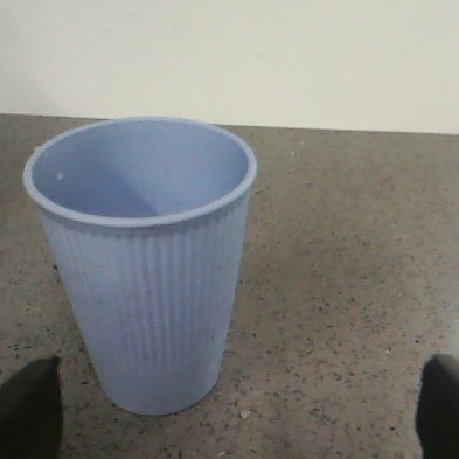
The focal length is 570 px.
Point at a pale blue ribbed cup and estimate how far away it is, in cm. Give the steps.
Pixel: (141, 199)
Opposite edges: (120, 120), (218, 375)
Size in pixels = sqrt((218 - 120)^2 + (375 - 120)^2) = 273 px
Physical size: about 11.8 cm
Distance = focal length * physical size / size in pixels = 570 * 11.8 / 273 = 24.6 cm
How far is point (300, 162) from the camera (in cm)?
44.1
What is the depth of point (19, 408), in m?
0.089
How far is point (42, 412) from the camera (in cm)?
9.8
